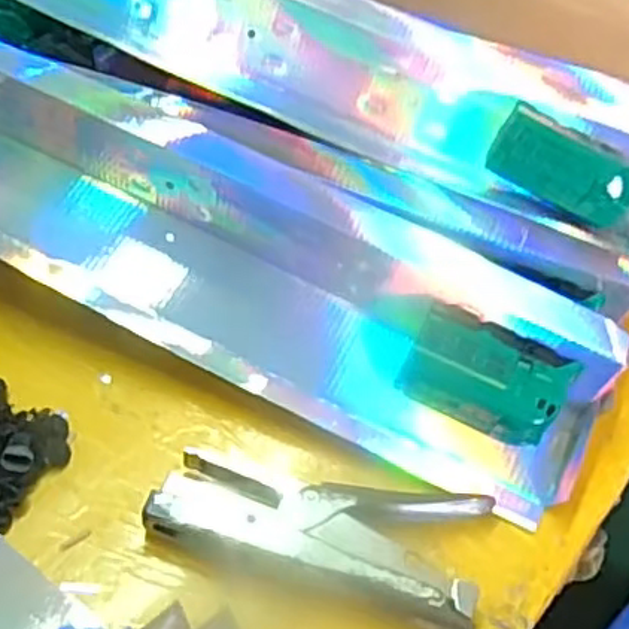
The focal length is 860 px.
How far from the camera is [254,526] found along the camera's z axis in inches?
17.83

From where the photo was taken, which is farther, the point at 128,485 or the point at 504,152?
the point at 504,152

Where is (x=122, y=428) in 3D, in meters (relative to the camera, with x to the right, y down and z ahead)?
(-0.121, 0.072, 0.526)

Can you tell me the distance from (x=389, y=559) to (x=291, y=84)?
0.351m

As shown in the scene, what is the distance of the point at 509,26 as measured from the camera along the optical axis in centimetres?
67.7

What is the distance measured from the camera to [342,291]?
574 millimetres

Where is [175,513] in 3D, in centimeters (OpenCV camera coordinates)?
(-7.7, 11.0, 45.8)

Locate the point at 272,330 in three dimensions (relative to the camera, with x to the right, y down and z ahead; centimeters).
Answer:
(-2.9, 1.1, 56.8)

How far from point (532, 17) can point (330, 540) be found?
41.9cm

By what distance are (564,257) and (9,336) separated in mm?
367

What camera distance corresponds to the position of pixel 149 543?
47.5cm

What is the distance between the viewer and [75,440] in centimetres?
51.2

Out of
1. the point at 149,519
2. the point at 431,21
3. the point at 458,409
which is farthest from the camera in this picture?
the point at 431,21

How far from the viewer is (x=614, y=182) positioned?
575 mm

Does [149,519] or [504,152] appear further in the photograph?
[504,152]

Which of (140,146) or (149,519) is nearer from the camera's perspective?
(149,519)

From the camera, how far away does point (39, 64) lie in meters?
0.565

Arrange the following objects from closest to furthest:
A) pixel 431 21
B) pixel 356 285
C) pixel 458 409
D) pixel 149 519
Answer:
pixel 149 519, pixel 458 409, pixel 356 285, pixel 431 21

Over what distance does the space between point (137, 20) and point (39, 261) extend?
20.9 centimetres

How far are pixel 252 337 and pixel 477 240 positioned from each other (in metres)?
0.157

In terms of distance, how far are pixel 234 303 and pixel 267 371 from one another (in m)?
0.058

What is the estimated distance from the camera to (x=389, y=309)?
563 mm

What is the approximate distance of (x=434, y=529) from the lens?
495mm
